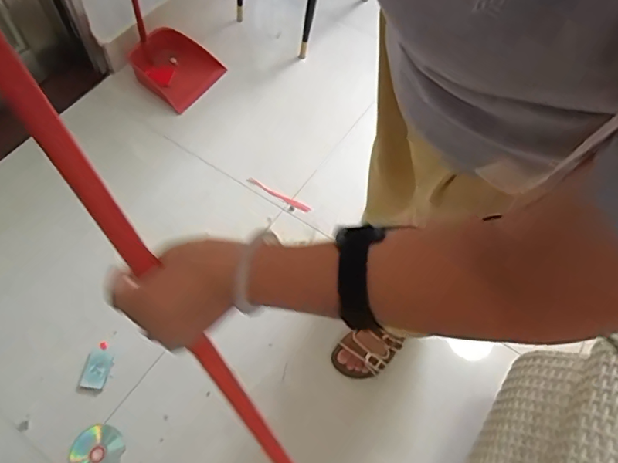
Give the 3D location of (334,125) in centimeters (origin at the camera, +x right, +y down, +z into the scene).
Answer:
(7.9, -35.0, 157.0)

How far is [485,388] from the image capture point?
1.139m

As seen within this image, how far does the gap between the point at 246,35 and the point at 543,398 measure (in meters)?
1.615

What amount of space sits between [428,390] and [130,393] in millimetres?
686

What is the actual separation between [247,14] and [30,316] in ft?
4.685

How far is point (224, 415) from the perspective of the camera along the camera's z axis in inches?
45.23

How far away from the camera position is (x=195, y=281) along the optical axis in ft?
1.246

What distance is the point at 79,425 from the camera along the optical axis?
109.5 centimetres

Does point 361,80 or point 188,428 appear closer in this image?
point 188,428

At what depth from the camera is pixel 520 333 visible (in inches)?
11.22

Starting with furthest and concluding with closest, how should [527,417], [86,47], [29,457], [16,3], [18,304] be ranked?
1. [86,47]
2. [16,3]
3. [18,304]
4. [29,457]
5. [527,417]

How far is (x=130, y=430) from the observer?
3.592 ft

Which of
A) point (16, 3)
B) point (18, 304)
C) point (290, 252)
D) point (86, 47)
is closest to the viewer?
point (290, 252)

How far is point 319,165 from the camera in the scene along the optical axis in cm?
150.4

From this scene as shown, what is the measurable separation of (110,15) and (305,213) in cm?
102.1

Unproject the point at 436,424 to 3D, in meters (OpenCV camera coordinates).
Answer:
(0.282, 0.432, 1.152)

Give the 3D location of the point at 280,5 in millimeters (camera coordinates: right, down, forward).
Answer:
(-122, -955, 1977)

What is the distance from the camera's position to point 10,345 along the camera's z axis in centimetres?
117.8

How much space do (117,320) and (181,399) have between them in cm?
27.0

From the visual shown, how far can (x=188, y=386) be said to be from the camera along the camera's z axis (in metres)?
1.152

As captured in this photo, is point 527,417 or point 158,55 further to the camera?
point 158,55

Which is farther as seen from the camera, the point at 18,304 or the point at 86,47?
the point at 86,47

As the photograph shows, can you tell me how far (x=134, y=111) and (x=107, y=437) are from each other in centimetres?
100.2
